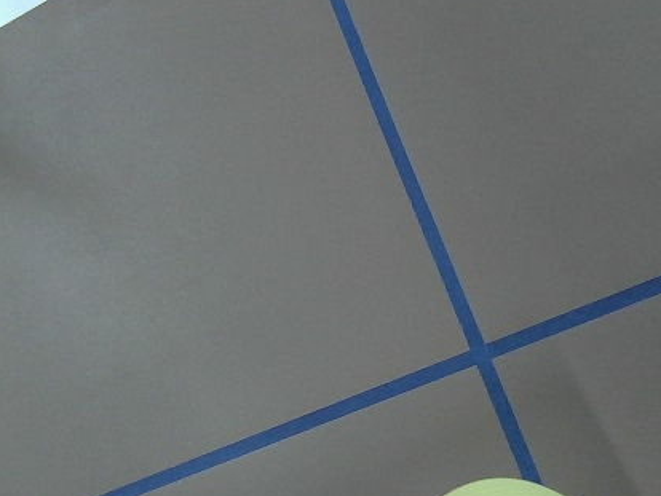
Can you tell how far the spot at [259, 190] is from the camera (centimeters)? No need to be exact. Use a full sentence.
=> The spot at [259, 190] lies at roughly 53 cm from the camera.
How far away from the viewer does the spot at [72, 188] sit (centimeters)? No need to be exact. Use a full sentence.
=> The spot at [72, 188] is at a depth of 59 cm.
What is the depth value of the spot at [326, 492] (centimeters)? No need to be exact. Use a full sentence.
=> The spot at [326, 492] lies at roughly 47 cm from the camera.
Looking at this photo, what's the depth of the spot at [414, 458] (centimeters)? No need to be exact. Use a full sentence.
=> In this image, the depth of the spot at [414, 458] is roughly 46 cm.
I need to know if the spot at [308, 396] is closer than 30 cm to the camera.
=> no
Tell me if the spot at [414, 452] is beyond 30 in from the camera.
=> no
